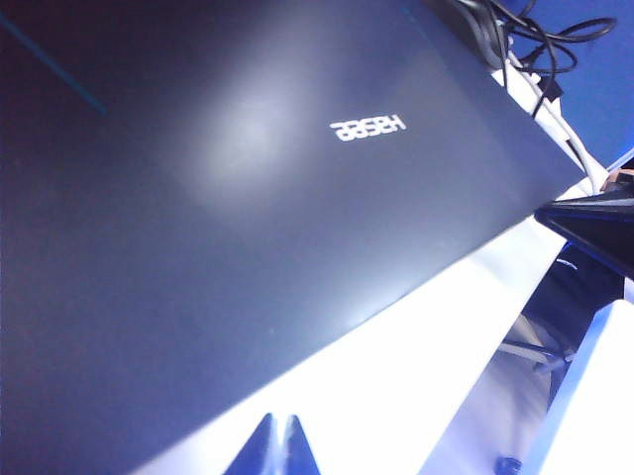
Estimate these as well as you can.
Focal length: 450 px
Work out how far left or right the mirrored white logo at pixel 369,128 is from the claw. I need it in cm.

2.8 cm to the right.

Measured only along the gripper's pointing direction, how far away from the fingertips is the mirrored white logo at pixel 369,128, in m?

0.140 m.

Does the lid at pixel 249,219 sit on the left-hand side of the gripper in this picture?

Yep.

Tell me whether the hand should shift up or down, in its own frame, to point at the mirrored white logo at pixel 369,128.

Up.

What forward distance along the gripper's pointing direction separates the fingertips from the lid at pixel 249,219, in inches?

2.3 in.

